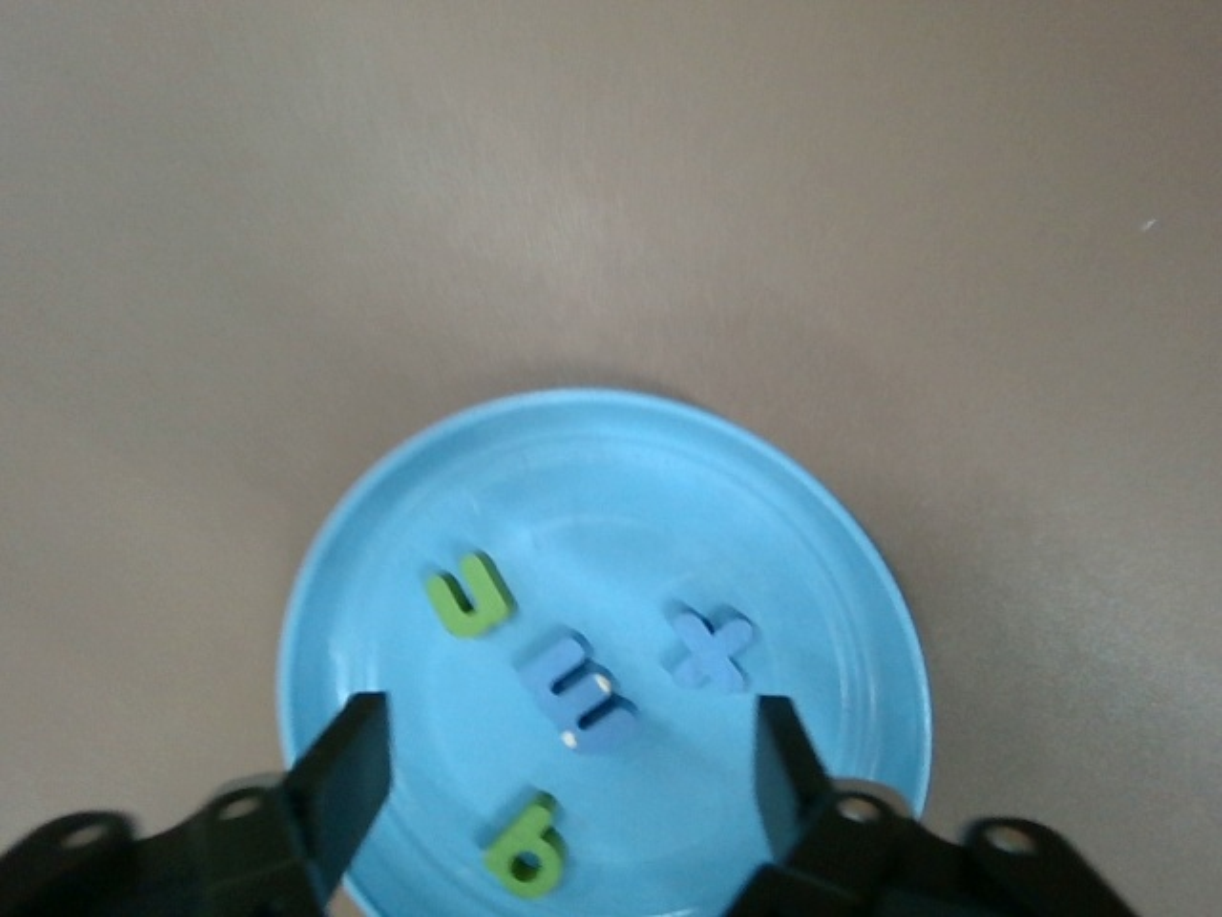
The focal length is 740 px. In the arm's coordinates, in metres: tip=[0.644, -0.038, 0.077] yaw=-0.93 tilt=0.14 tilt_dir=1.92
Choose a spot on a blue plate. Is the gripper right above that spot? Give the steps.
Blue plate: at (384, 537)
Going straight down, the gripper lands at: (617, 645)
Offset right in the picture ≈ -0.074 m
Offset up in the picture ≈ 0.036 m
Picture right, in the arm's axes = (cos(yaw), sin(yaw)) = (cos(-0.93), sin(-0.93)) = (0.598, -0.802)
Picture up, in the arm's axes = (-sin(yaw), cos(yaw)) = (0.802, 0.598)
Move = offset right × picture right + offset up × picture up = -0.074 × (0.598, -0.802) + 0.036 × (0.802, 0.598) = (-0.015, 0.081) m
New position = tip + move = (0.644, -0.038) + (-0.015, 0.081) = (0.629, 0.043) m
Length of the move = √((-0.015)² + 0.081²) = 0.082 m
Lined up (within 0.02 m)? 0.082 ≥ 0.02, so no
